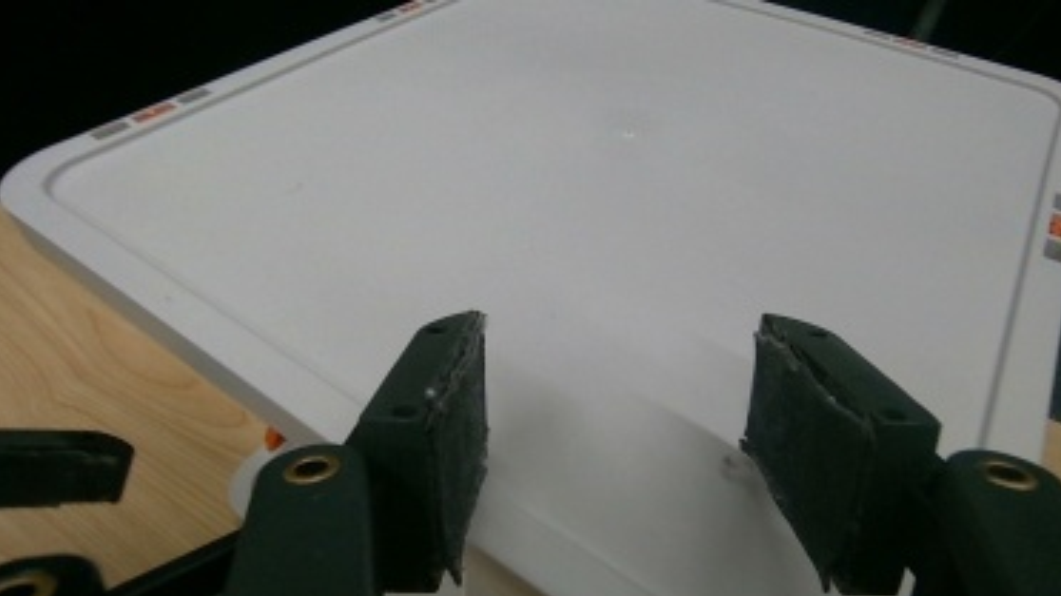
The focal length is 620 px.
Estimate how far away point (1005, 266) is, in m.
0.16
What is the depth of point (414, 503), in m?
0.07
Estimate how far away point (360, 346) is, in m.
0.13
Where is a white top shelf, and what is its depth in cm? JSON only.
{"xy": [608, 172], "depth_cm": 18.3}
